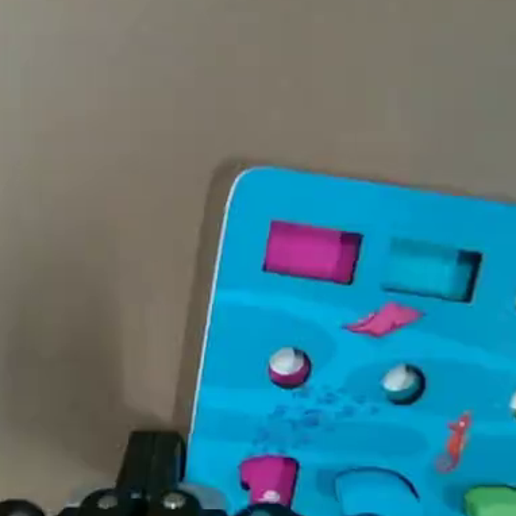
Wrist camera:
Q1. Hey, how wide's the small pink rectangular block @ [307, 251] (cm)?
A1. 1.3 cm

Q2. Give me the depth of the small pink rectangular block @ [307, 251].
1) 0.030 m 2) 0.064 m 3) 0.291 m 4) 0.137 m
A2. 4)

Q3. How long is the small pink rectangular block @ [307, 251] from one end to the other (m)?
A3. 0.024 m

